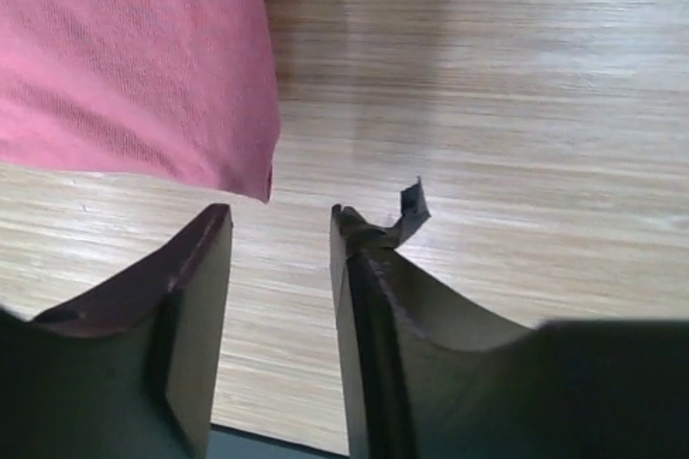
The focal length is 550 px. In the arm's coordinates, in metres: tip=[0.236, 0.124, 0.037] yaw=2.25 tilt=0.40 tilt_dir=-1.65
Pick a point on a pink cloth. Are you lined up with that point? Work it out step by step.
Pink cloth: pixel (50, 4)
Spot straight below the gripper: (304, 162)
Gap right in the picture ≈ -0.054 m
Gap up in the picture ≈ 0.054 m
Picture right, in the arm's axes = (cos(yaw), sin(yaw)) = (cos(2.25), sin(2.25)) = (-0.628, 0.778)
Picture up, in the arm's axes = (-sin(yaw), cos(yaw)) = (-0.778, -0.628)
Move = gap right · picture right + gap up · picture up = -0.054 · (-0.628, 0.778) + 0.054 · (-0.778, -0.628) = (-0.008, -0.076) m
Goal = tip + move = (0.236, 0.124) + (-0.008, -0.076) = (0.228, 0.048) m
Distance to move = √((-0.008)² + (-0.076)²) = 0.076 m
Lined up (within 0.02 m)? 0.076 ≥ 0.02, so no
